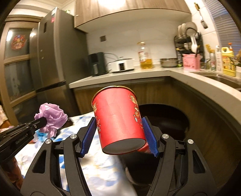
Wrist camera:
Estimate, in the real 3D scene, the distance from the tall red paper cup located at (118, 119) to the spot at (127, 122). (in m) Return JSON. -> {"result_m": 0.011}
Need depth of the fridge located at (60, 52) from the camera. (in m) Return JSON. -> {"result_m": 0.732}
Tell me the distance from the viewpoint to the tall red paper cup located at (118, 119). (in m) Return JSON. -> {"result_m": 0.099}
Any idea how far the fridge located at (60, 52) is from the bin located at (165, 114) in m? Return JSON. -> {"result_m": 1.032}
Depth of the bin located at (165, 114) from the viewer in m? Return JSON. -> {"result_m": 0.312}
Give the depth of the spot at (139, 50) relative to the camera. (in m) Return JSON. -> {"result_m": 0.988}
